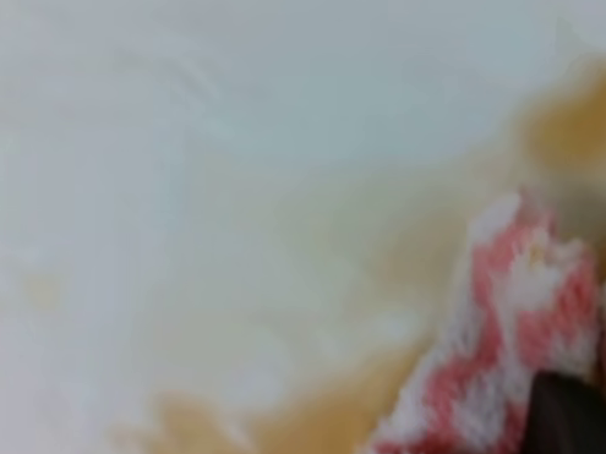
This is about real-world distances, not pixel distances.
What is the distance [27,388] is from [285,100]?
72 millimetres

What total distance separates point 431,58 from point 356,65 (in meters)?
0.014

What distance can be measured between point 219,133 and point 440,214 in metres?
0.044

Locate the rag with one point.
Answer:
(487, 366)

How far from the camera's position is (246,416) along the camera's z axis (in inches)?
5.24

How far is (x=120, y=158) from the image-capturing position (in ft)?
0.468

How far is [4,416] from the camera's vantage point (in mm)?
137

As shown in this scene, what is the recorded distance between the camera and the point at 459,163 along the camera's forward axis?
0.448 ft

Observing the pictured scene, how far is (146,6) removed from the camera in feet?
0.482

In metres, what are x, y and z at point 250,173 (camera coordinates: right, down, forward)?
(-0.010, -0.010, 0.140)

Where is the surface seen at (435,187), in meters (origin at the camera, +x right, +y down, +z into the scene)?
(0.024, -0.007, 0.136)

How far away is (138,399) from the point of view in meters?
0.135

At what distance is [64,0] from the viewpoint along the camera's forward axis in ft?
0.489

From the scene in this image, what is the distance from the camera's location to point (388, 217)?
0.136 metres

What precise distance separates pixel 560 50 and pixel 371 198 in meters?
0.044
